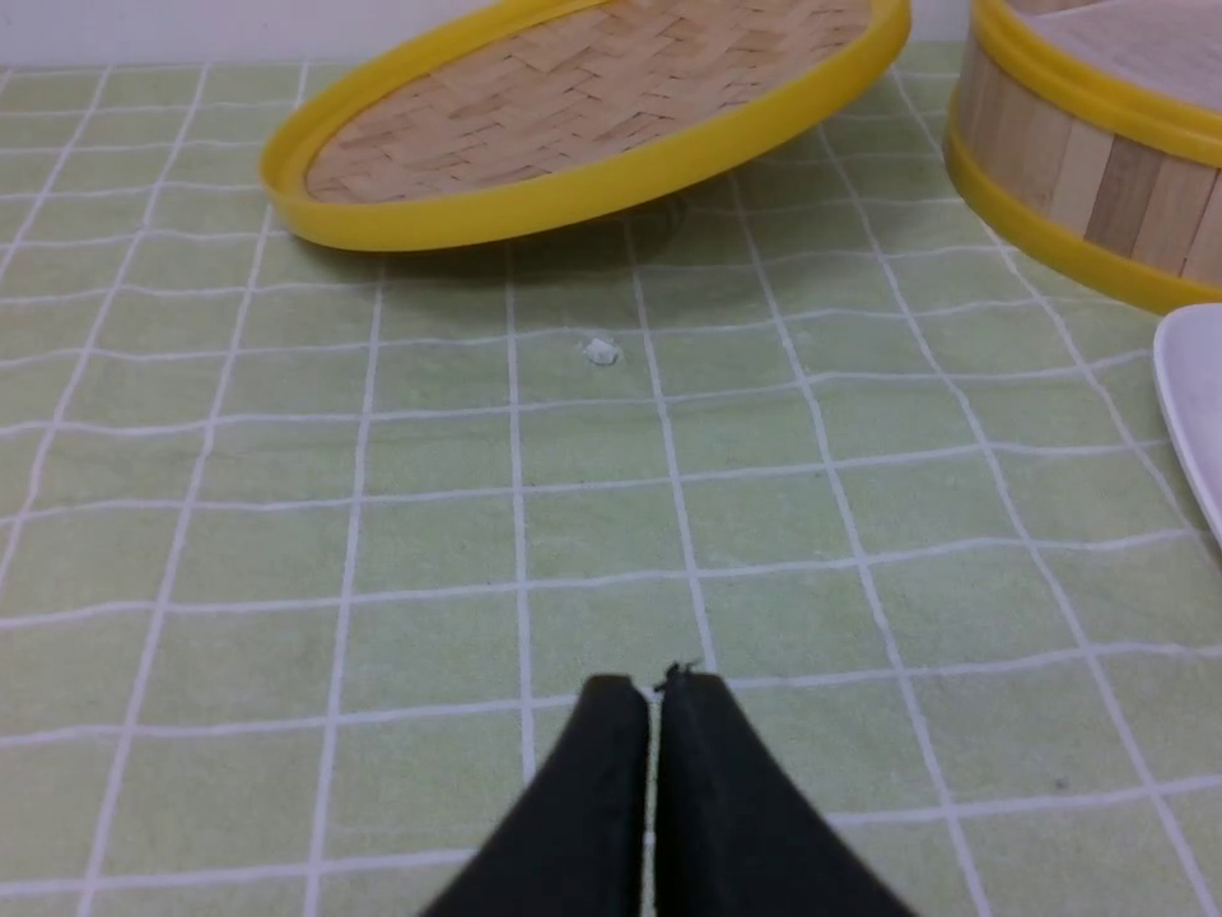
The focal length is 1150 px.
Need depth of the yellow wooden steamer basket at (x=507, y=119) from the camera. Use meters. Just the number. 0.51
